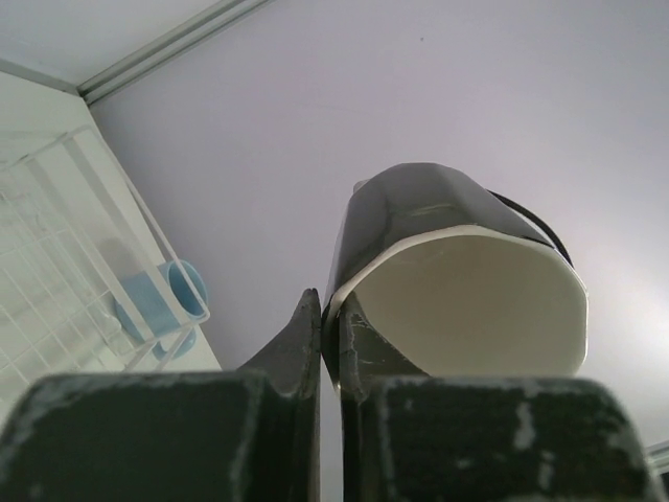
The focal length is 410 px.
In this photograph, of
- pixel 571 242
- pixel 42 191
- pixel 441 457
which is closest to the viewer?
pixel 441 457

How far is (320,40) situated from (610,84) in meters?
0.492

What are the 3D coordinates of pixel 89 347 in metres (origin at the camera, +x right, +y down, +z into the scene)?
(-0.293, 0.113, 0.475)

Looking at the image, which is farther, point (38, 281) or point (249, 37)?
point (249, 37)

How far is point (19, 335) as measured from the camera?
403 mm

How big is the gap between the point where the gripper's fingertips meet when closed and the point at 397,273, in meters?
0.060

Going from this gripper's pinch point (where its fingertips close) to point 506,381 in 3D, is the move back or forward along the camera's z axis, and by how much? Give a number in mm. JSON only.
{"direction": "back", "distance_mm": 115}

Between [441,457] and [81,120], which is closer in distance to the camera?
[441,457]

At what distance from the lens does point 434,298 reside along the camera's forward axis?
19.3 centimetres

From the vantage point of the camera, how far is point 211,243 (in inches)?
30.05

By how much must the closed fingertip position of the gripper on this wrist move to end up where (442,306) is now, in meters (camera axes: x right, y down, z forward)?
(0.051, 0.007, 0.040)

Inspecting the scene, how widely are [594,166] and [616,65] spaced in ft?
0.541

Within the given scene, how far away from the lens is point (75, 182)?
0.586 metres

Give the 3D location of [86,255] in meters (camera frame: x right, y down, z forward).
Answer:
(-0.334, 0.005, 0.535)

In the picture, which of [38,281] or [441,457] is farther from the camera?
[38,281]

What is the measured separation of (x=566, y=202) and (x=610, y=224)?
0.089 metres

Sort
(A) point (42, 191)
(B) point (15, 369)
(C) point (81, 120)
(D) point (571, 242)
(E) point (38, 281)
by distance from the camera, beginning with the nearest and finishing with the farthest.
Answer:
1. (B) point (15, 369)
2. (E) point (38, 281)
3. (A) point (42, 191)
4. (C) point (81, 120)
5. (D) point (571, 242)

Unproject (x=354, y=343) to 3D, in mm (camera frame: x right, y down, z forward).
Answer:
(4, 21, 95)

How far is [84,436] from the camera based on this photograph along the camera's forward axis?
0.032 meters

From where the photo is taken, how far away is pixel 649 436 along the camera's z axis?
0.770 meters

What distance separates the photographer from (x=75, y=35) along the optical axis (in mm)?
588

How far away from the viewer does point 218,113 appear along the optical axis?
72.4 centimetres

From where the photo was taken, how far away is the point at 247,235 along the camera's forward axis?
29.78 inches

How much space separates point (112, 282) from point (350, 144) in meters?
0.436

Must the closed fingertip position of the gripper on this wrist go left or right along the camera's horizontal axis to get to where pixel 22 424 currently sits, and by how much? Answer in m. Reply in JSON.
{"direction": "left", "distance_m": 0.023}

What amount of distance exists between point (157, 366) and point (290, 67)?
0.526m

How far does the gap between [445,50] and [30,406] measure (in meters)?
0.764
